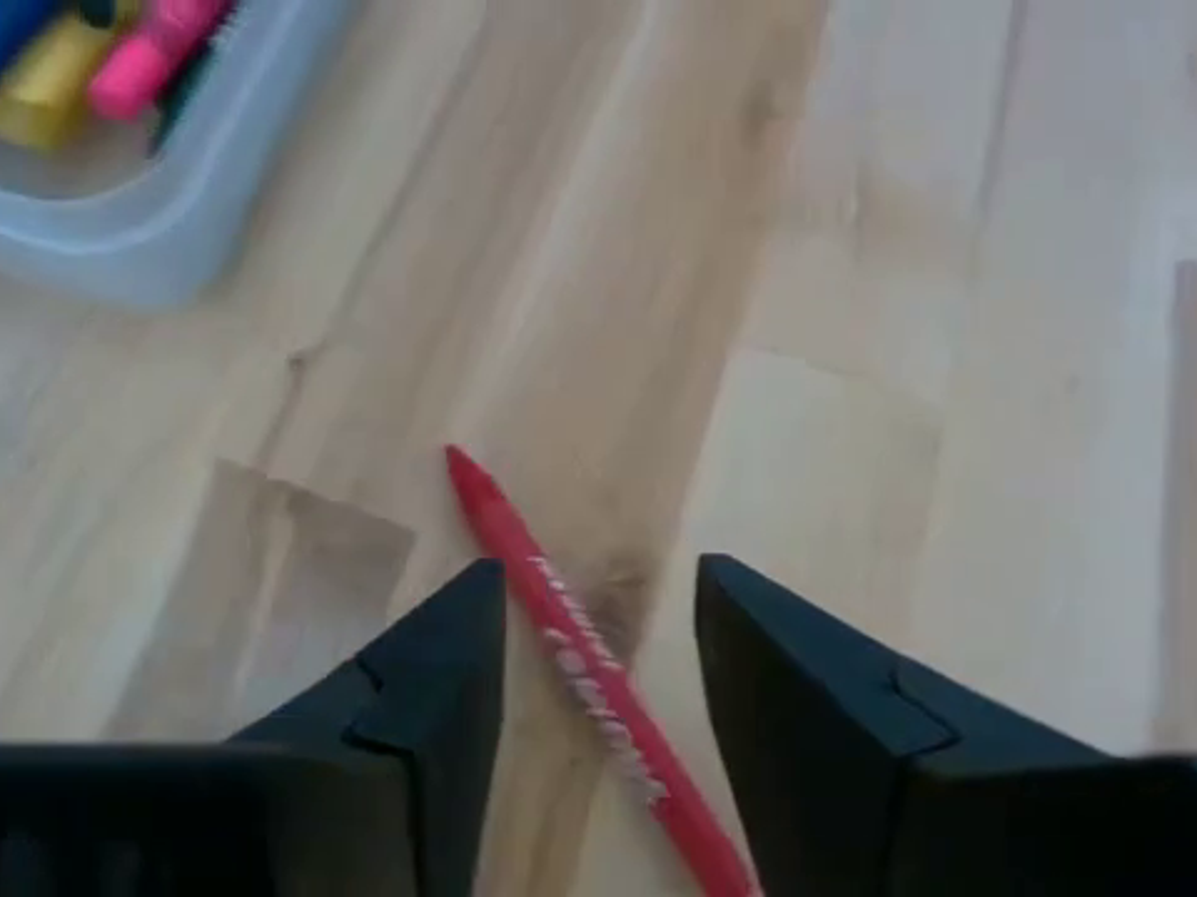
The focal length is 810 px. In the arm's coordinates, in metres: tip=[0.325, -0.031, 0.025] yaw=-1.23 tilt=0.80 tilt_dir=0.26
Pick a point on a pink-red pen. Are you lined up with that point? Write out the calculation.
Pink-red pen: pixel (572, 631)
Spot straight below the gripper: (576, 649)
Error right in the picture ~ 0.000 m
Error up in the picture ~ 0.002 m
Picture right, in the arm's axes = (cos(yaw), sin(yaw)) = (cos(-1.23), sin(-1.23)) = (0.334, -0.942)
Picture up, in the arm's axes = (-sin(yaw), cos(yaw)) = (0.942, 0.334)
Move = error right * picture right + error up * picture up = 0.000 * (0.334, -0.942) + 0.002 * (0.942, 0.334) = (0.002, 0.001) m
Goal = tip + move = (0.325, -0.031) + (0.002, 0.001) = (0.327, -0.030) m
Distance to move = sqrt(0.002**2 + 0.001**2) = 0.002 m
Lined up (within 0.02 m)? 0.002 < 0.02, so yes
